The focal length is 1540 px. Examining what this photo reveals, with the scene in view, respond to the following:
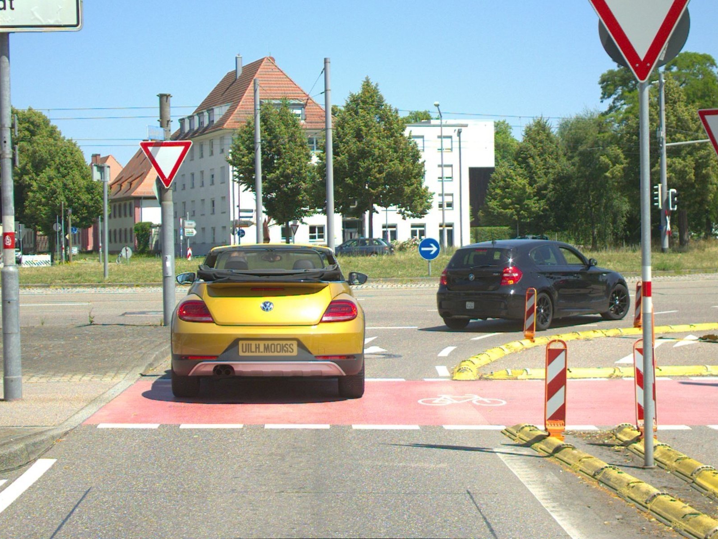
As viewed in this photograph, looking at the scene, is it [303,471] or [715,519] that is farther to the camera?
[303,471]

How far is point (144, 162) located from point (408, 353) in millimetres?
6590

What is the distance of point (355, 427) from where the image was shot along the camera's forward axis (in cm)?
1260

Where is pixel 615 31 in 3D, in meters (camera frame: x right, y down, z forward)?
(1.69, -1.56, 10.14)

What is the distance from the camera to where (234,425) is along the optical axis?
40.8 ft

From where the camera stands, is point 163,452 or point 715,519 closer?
point 715,519

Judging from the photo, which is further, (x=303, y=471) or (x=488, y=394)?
(x=488, y=394)

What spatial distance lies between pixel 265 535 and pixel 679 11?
4396 millimetres

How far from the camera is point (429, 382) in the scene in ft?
53.1

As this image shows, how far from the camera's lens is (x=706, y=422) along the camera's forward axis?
1279cm

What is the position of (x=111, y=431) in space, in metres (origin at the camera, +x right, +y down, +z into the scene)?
(-1.93, 1.25, 11.97)

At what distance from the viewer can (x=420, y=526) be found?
815 centimetres

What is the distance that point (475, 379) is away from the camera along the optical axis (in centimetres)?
1605

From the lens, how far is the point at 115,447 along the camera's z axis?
36.5 ft

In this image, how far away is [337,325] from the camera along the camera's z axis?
13520 millimetres

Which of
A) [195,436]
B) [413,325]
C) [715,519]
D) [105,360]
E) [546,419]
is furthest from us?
[413,325]

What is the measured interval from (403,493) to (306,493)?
582mm

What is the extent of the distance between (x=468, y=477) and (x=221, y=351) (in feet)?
13.3

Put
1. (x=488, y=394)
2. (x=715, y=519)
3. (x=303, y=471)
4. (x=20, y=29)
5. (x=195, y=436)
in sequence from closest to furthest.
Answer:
(x=715, y=519), (x=303, y=471), (x=195, y=436), (x=20, y=29), (x=488, y=394)

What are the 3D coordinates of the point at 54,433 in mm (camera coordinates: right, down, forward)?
(-2307, 1235, 11633)

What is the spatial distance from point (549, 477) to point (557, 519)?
1507 mm

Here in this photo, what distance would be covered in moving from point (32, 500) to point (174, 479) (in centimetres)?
112

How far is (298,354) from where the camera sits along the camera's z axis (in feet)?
44.1
